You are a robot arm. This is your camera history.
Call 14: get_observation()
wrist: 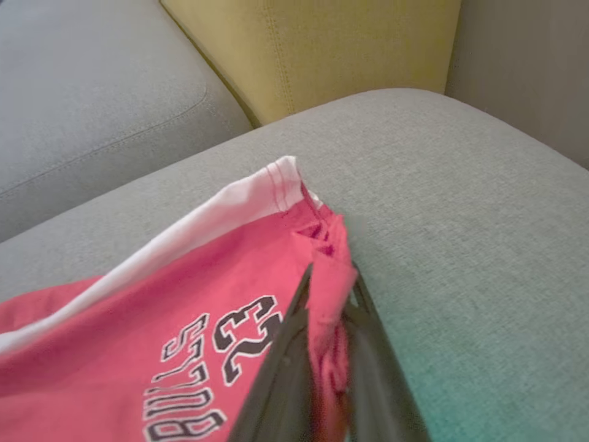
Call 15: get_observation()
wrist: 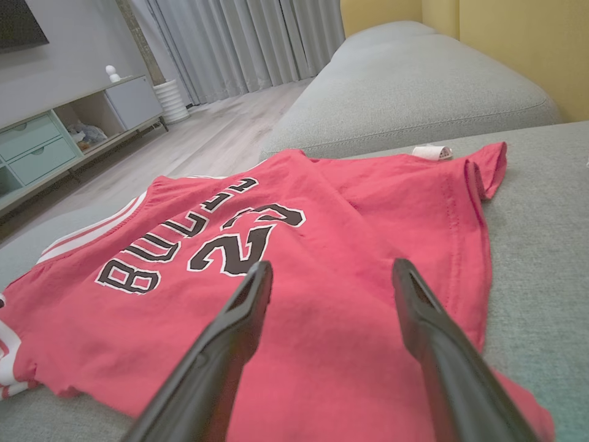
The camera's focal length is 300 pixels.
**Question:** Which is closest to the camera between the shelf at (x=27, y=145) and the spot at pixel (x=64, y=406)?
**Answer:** the spot at pixel (x=64, y=406)

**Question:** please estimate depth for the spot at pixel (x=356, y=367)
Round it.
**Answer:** 13 centimetres

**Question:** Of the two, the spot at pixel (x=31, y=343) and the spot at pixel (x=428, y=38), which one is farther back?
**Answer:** the spot at pixel (x=428, y=38)

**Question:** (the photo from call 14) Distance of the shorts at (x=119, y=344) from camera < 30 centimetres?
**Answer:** yes

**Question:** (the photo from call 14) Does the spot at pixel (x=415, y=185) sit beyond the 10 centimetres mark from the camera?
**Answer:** yes

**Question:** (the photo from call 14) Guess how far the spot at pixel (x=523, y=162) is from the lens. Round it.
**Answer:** 19 centimetres

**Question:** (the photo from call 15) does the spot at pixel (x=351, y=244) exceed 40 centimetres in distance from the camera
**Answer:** no

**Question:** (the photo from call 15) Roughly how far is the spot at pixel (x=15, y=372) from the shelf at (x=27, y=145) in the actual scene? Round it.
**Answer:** 228 centimetres

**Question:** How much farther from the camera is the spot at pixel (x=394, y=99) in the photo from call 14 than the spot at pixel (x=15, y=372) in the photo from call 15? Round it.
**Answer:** 9 centimetres

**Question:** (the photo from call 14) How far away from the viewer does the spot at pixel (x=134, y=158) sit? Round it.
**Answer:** 42 centimetres

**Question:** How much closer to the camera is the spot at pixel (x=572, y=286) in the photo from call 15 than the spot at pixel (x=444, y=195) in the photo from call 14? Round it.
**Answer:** 5 centimetres

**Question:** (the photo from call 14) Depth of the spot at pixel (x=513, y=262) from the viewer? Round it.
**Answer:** 14 centimetres

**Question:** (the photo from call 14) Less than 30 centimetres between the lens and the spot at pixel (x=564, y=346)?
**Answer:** yes

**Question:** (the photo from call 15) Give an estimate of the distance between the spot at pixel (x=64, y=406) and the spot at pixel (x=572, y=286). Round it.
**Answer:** 28 centimetres

